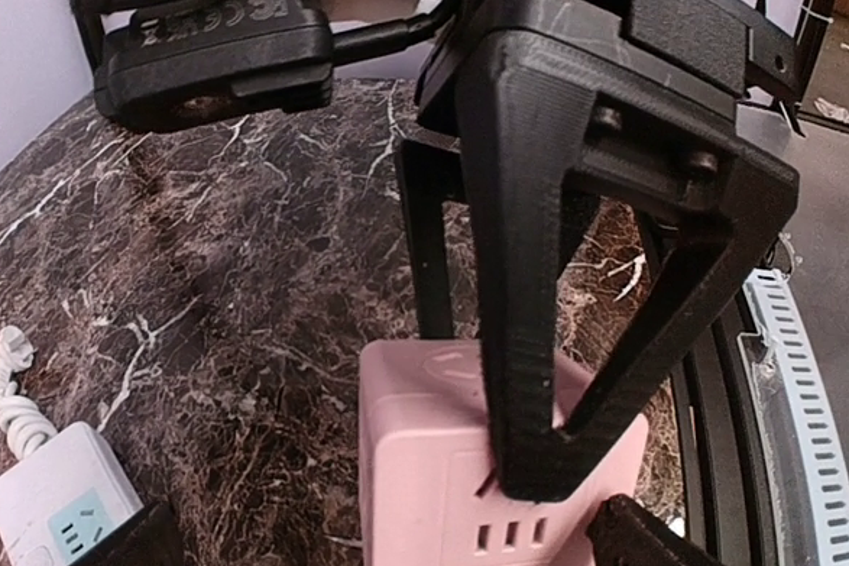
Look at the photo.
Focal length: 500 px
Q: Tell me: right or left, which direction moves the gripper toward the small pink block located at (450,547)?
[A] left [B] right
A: B
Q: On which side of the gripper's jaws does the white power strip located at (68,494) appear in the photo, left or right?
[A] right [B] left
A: B
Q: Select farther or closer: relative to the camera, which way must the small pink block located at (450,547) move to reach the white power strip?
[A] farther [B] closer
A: A
